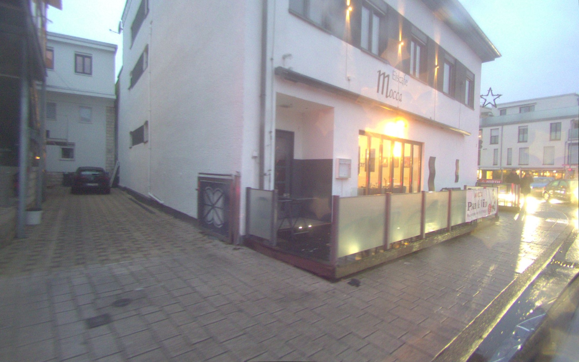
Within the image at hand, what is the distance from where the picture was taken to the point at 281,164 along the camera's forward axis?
7743 millimetres

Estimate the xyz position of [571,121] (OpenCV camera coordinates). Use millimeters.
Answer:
(37458, -7116, 39189)

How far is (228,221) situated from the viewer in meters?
5.85

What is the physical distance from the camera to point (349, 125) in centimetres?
778

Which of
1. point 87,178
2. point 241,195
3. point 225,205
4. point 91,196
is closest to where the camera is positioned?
point 241,195

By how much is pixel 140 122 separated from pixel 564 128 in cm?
5093

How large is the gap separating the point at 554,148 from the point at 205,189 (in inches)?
2024

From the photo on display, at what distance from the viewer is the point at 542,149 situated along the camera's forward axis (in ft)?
137

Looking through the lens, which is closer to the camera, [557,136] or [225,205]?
[225,205]

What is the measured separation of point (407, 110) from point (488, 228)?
400cm

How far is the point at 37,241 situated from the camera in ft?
18.5

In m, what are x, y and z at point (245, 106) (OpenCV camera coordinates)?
(-0.75, -1.26, 5.55)

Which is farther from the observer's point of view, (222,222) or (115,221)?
(115,221)

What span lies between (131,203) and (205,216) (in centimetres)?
743

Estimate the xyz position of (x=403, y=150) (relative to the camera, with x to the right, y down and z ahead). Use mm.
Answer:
(4016, -881, 10151)

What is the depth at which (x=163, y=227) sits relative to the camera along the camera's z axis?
7509 millimetres

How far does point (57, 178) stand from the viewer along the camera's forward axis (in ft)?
67.2

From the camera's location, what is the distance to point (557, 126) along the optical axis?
44.1m

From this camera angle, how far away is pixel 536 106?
4410cm

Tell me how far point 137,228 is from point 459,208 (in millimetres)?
7967

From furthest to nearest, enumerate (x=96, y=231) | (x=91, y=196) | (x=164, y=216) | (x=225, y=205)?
(x=91, y=196) > (x=164, y=216) > (x=96, y=231) > (x=225, y=205)

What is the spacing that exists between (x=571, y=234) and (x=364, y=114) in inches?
251

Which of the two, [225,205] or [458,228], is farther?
[458,228]
